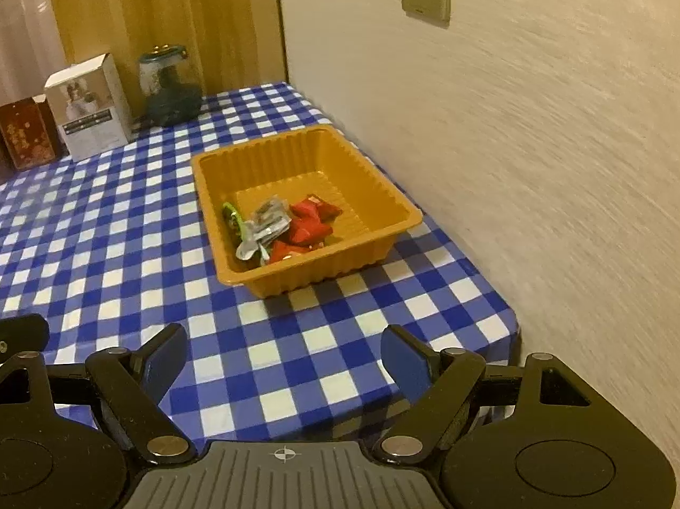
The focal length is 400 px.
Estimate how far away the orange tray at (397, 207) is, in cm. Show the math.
Physical span ≈ 21.4 cm
Edge pixels: (206, 232), (394, 185)
Apparent span = √((394 - 206)² + (232 - 185)²) = 194 px
Distance = focal length × physical span / apparent span = 400 × 21.4 / 194 = 44.1 cm
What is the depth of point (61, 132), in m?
0.719
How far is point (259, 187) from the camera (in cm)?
58.6
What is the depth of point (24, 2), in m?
1.209
